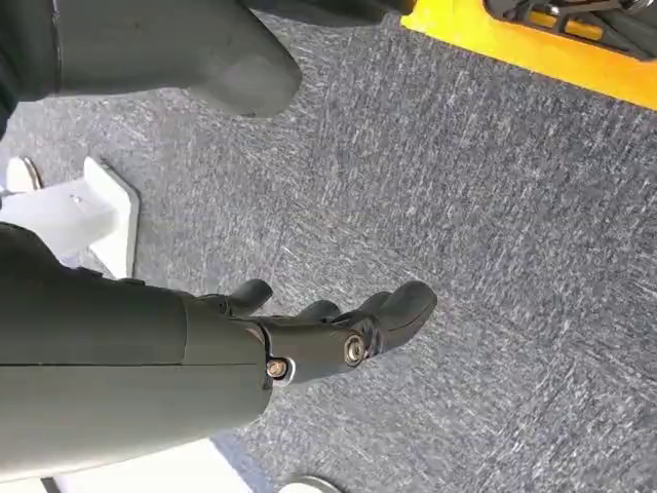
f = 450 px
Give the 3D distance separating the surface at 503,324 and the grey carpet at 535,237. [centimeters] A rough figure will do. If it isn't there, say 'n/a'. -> 12
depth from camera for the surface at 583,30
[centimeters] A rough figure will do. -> 45
